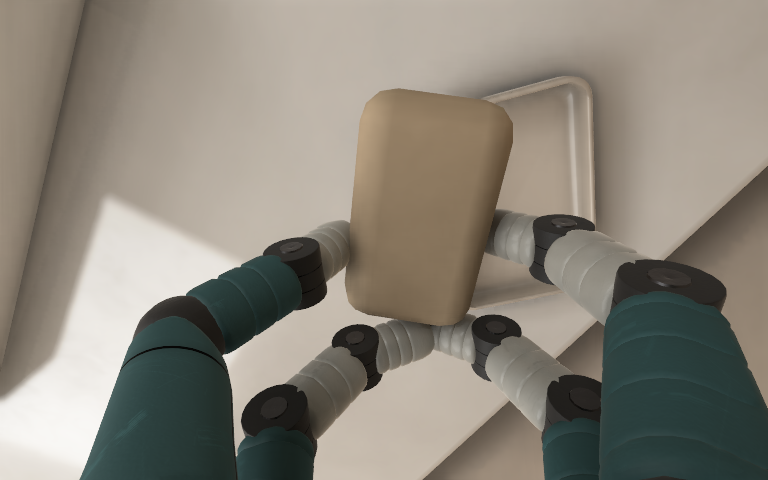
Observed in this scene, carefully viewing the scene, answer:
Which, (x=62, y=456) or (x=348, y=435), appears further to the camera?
(x=62, y=456)

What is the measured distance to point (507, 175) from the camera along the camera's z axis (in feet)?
0.72

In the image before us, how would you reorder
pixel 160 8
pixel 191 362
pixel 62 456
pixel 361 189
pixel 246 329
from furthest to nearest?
pixel 62 456 → pixel 160 8 → pixel 361 189 → pixel 246 329 → pixel 191 362

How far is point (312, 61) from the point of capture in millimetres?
198

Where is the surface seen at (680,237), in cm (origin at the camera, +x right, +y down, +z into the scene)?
(19.4, -0.2, 23.6)

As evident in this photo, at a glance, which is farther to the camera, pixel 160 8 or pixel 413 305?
pixel 160 8

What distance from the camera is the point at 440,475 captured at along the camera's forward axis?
0.42m

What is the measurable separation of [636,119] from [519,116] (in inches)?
2.66

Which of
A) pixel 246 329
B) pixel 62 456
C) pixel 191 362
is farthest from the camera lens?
pixel 62 456

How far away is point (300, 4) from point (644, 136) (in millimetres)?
205

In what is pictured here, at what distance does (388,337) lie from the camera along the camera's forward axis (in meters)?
0.12

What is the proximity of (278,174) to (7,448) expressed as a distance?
1.296 feet

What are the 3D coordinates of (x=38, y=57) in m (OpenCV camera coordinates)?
(-0.174, -0.092, 0.181)

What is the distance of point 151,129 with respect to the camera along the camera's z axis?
21.5cm

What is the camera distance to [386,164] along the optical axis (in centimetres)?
10.0

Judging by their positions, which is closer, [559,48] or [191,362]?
[191,362]

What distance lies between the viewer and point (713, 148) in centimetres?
21.1

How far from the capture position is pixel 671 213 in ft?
0.75

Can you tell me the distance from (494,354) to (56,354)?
1.158ft

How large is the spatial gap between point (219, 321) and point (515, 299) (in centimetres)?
20.1

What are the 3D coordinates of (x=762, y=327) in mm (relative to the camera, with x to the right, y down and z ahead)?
(238, 55, 227)

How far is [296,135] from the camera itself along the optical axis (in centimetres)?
21.4

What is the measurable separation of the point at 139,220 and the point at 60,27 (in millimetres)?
111
